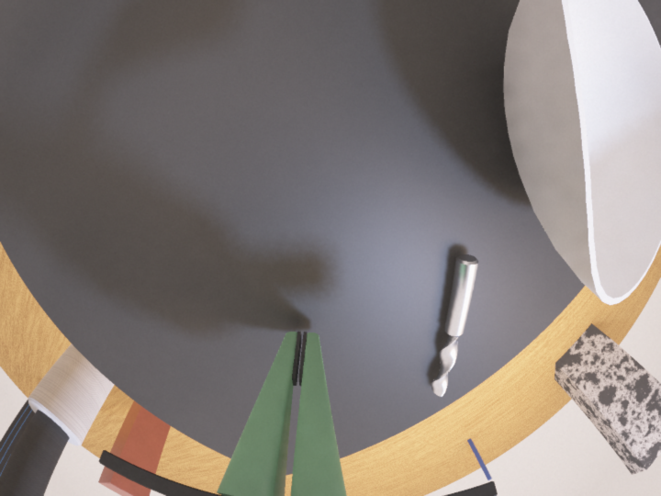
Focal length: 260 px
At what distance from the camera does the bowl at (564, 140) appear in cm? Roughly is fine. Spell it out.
four centimetres

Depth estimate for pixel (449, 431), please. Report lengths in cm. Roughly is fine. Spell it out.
one hundred sixty-four centimetres

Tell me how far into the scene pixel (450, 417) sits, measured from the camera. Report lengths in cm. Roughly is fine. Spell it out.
one hundred fifty-four centimetres

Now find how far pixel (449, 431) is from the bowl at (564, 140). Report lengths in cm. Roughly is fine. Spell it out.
two hundred forty-one centimetres

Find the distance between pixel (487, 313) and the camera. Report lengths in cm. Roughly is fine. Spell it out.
thirteen centimetres

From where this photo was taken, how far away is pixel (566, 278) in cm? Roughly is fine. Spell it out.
fourteen centimetres

